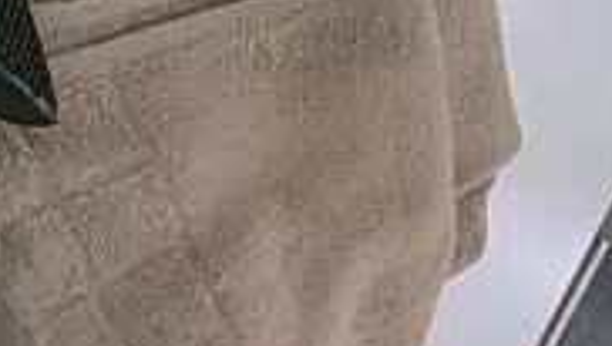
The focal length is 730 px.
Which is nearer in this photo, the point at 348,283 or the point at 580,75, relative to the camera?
the point at 348,283

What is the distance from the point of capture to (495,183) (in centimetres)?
46.1

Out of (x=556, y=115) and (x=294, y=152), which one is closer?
(x=294, y=152)

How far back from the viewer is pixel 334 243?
0.911 ft

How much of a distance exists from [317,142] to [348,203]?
0.026 meters

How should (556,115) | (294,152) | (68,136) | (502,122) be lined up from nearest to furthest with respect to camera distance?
(68,136)
(294,152)
(502,122)
(556,115)

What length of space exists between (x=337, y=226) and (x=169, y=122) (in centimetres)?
7.8

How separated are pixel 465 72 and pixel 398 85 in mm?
56

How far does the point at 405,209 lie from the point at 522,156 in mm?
210

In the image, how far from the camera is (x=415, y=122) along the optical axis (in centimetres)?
29.0

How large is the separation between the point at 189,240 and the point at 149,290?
0.072 ft

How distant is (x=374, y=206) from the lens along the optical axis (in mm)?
286

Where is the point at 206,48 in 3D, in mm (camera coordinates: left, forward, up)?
(32, 246, 40)

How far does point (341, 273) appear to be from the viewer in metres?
0.279

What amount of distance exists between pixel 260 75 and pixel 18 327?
0.115 metres

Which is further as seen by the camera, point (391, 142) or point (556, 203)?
point (556, 203)

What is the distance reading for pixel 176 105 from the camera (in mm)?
240

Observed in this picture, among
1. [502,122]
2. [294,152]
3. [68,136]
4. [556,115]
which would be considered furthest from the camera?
[556,115]

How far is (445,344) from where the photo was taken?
0.474m

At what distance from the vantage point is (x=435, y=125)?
0.967ft

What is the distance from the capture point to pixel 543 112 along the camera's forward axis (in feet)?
1.568

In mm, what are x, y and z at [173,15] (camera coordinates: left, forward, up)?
(42, 241, 50)

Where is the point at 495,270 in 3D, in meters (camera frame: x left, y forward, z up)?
(-0.130, 0.493, -0.067)
